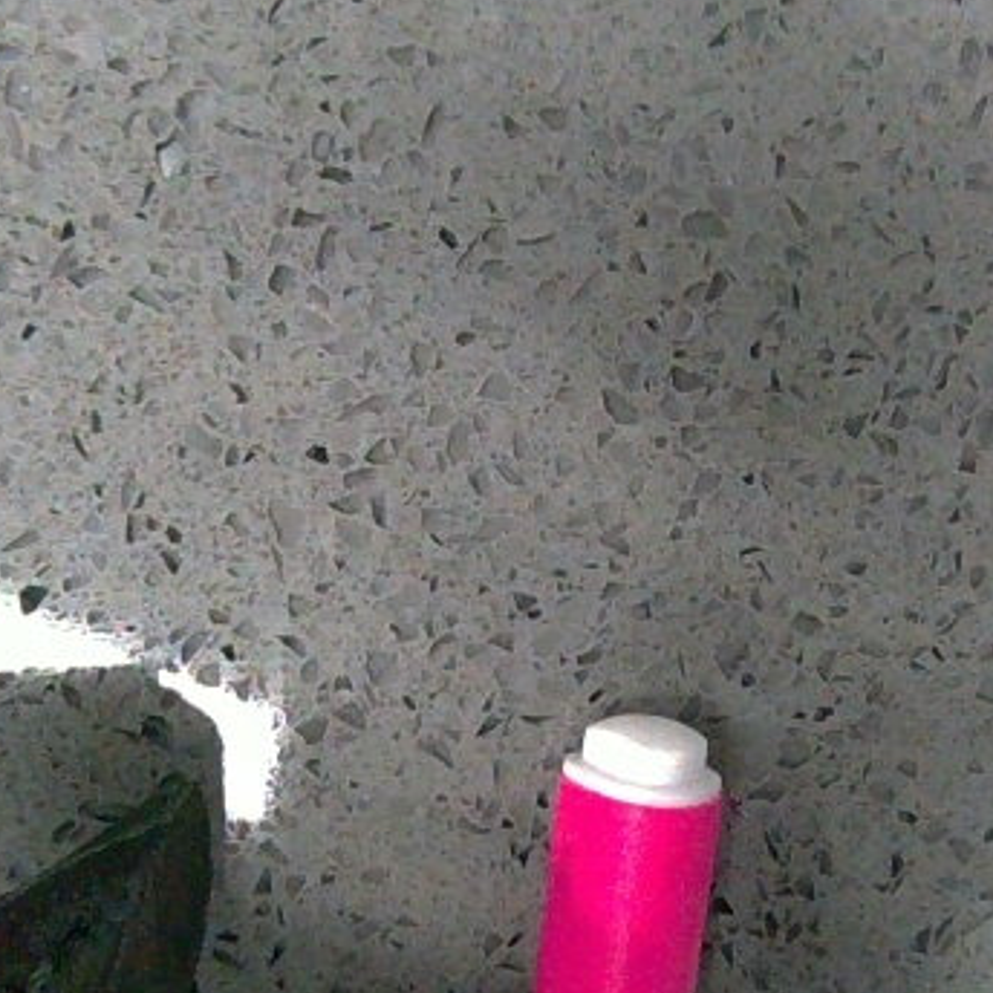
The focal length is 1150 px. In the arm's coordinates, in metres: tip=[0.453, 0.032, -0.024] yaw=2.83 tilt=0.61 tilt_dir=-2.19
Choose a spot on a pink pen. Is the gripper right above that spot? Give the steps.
Pink pen: at (645, 795)
Going straight down, the gripper lands at: (673, 849)
Gap right in the picture: about -0.003 m
Gap up in the picture: about 0.005 m
Picture right, in the arm's axes = (cos(yaw), sin(yaw)) = (cos(2.83), sin(2.83)) = (-0.952, 0.307)
Picture up, in the arm's axes = (-sin(yaw), cos(yaw)) = (-0.307, -0.952)
Move = gap right * picture right + gap up * picture up = -0.003 * (-0.952, 0.307) + 0.005 * (-0.307, -0.952) = (0.001, -0.006) m
Target = tip + move = (0.453, 0.032) + (0.001, -0.006) = (0.454, 0.026) m
Length of the move = sqrt(0.001^2 + (-0.006)^2) = 0.006 m
Lined up (within 0.02 m)? 0.006 < 0.02, so yes
